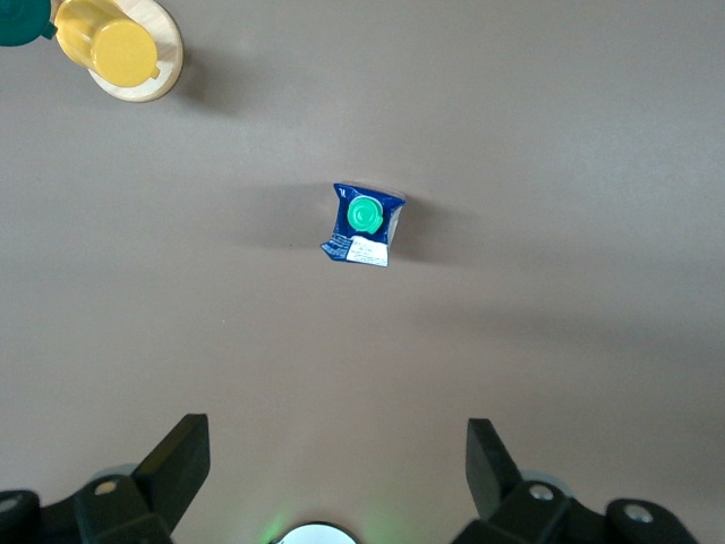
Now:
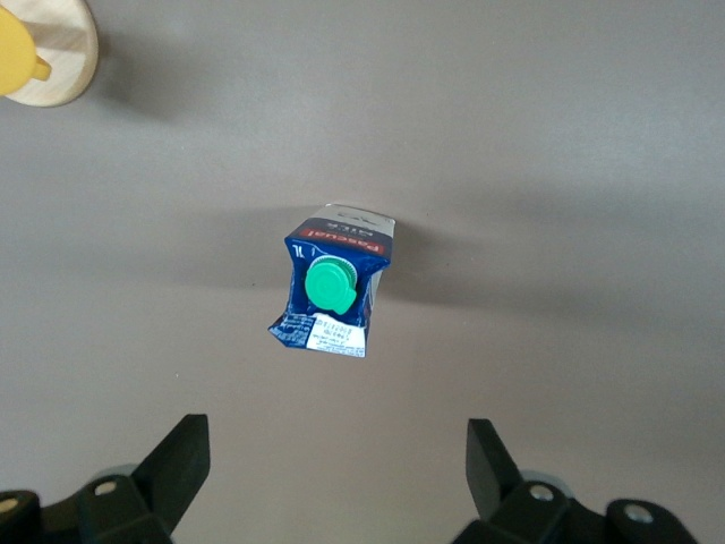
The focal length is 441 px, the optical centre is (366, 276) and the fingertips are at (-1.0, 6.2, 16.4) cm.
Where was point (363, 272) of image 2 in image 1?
[387, 208]
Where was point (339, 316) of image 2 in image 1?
[370, 236]
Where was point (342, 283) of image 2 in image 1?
[373, 213]
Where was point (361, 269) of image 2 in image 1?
[386, 205]
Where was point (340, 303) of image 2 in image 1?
[371, 226]
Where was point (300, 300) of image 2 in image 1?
[343, 227]
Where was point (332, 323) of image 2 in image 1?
[364, 242]
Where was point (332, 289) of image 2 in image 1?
[366, 217]
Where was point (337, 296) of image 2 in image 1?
[369, 221]
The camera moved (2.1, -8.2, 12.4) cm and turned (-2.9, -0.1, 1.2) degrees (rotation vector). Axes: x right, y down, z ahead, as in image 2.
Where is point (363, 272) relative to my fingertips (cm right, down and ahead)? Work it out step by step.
In image 1: (387, 208)
Lens distortion: small
Without the rotation = (387, 208) rotated by (2.9, 0.1, -1.2) degrees = (386, 185)
Disparity in y = 185 - 272 = -87 px
Pixels from centre = 185 - 276 = -91 px
Depth = (focal length * move down - pixels from centre * move ahead) / disparity = (441 * (-8.2) - (-91) * 12.4) / (-87) = (-3616.2 - (-1128.4)) / (-87) = -2487.8 / (-87) = 28.6 cm
Right of the camera = (x - centre x) * depth / focal length = (363 - 366) * 28.6 / 441 = -0.2 cm
Down from the camera = (y - centre y) * depth / focal length = (272 - 276) * 28.6 / 441 = -0.3 cm
From the fingertips = (right, down, depth) - fingertips = (-0.2, -0.3, 28.6) - (-1.0, 6.2, 16.4) = (0.8, -6.5, 12.2) cm
Would closing now pinch that exact spot? no
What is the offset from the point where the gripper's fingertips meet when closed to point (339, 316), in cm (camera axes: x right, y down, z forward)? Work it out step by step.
In image 1: (370, 236)
Lens distortion: small
Without the rotation = (370, 236) rotated by (2.9, 0.1, -1.2) degrees = (370, 213)
Disparity in y = 213 - 316 = -103 px
Pixels from centre = 213 - 276 = -63 px
Depth = (focal length * move down - pixels from centre * move ahead) / disparity = (441 * (-8.2) - (-63) * 12.4) / (-103) = (-3616.2 - (-781.2)) / (-103) = -2835 / (-103) = 27.5 cm
Right of the camera = (x - centre x) * depth / focal length = (339 - 366) * 27.5 / 441 = -1.7 cm
Down from the camera = (y - centre y) * depth / focal length = (316 - 276) * 27.5 / 441 = 2.5 cm
From the fingertips = (right, down, depth) - fingertips = (-1.7, 2.5, 27.5) - (-1.0, 6.2, 16.4) = (-0.7, -3.7, 11.1) cm
Would closing now pinch that exact spot? no
